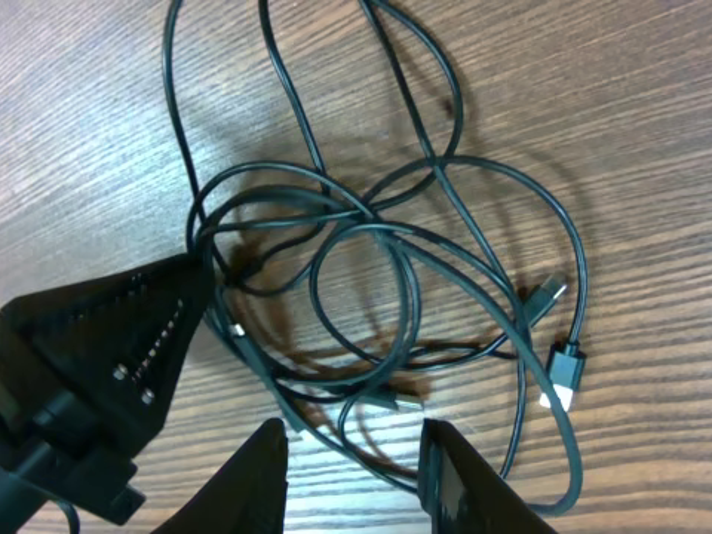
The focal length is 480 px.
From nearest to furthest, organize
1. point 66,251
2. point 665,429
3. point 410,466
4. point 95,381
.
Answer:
point 95,381
point 665,429
point 410,466
point 66,251

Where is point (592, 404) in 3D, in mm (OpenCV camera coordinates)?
(106, 61, 212)

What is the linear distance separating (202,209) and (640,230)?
198mm

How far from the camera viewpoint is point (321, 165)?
0.714 feet

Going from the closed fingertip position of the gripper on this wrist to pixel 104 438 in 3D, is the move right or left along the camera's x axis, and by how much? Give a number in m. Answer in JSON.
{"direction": "left", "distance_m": 0.099}

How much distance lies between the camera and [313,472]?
0.913ft

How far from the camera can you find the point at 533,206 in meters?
0.196

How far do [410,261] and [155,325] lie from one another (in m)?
0.116

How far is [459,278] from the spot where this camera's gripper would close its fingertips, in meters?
0.109

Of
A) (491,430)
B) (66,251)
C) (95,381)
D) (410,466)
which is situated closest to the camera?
(95,381)

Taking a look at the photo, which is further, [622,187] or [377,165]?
[377,165]

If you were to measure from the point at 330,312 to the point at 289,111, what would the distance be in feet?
0.321

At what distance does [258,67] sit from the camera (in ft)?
0.715

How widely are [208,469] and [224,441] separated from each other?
29 millimetres

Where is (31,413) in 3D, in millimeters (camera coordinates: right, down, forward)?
(-107, 48, 159)

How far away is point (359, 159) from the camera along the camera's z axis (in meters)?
0.215

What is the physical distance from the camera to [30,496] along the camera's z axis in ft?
0.585

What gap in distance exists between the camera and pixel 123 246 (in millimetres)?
275

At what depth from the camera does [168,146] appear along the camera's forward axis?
24.6cm

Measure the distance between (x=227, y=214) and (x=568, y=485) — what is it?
0.212 metres

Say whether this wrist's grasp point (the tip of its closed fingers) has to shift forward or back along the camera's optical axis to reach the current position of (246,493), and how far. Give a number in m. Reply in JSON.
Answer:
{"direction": "back", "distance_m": 0.030}

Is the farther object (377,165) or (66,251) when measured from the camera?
(66,251)

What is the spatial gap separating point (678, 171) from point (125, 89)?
0.253 meters

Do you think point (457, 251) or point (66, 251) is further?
point (66, 251)

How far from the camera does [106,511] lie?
17.9 cm

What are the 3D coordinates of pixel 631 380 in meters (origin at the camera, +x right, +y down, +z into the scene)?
(0.118, 0.049, 0.204)

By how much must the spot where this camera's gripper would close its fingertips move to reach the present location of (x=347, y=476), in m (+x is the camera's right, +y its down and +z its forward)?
(-0.005, 0.084, 0.176)
